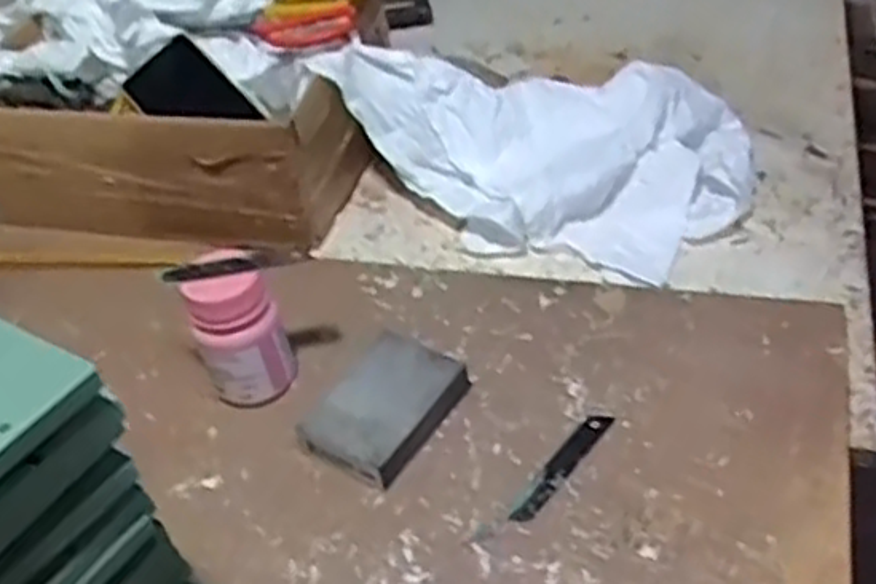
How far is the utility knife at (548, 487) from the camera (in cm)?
61.9
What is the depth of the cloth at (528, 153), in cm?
82.3
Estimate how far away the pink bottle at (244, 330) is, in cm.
66.5
